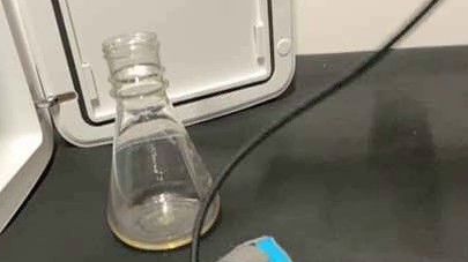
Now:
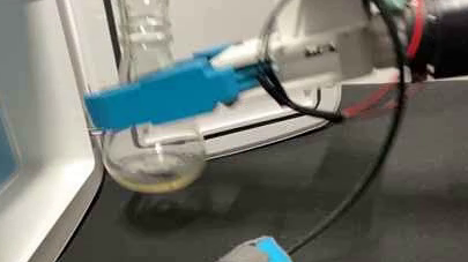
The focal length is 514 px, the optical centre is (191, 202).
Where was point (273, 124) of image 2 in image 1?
[226, 93]
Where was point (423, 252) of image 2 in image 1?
[365, 212]
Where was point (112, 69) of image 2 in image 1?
[55, 38]
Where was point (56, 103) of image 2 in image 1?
out of view
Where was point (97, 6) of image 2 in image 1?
out of view
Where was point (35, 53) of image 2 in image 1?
out of view
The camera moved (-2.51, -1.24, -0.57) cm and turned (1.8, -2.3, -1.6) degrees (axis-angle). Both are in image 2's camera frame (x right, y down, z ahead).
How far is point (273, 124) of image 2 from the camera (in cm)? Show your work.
Same point in image 1: (226, 93)
Lens distortion: small
Without the rotation = (226, 93) rotated by (-1.8, 2.3, 1.6) degrees = (249, 111)
Parallax in x = 249 - 273 = -24 px
Pixels from centre = 249 - 191 = 58 px
Depth = (focal length * move right - pixels from centre * move ahead) / parallax = (514 * (-2.51) - 58 * (-0.57)) / (-24) = (-1290.14 - (-33.06)) / (-24) = -1257.08 / (-24) = 52.4 cm
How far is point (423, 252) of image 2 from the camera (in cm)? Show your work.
Same point in image 1: (365, 212)
Lens distortion: small
Without the rotation = (365, 212) rotated by (-1.8, 2.3, 1.6) degrees = (388, 234)
Parallax in x = 388 - 423 = -35 px
Pixels from centre = 388 - 191 = 197 px
Depth = (focal length * move right - pixels from centre * move ahead) / parallax = (514 * (-2.51) - 197 * (-0.57)) / (-35) = (-1290.14 - (-112.29)) / (-35) = -1177.85 / (-35) = 33.7 cm
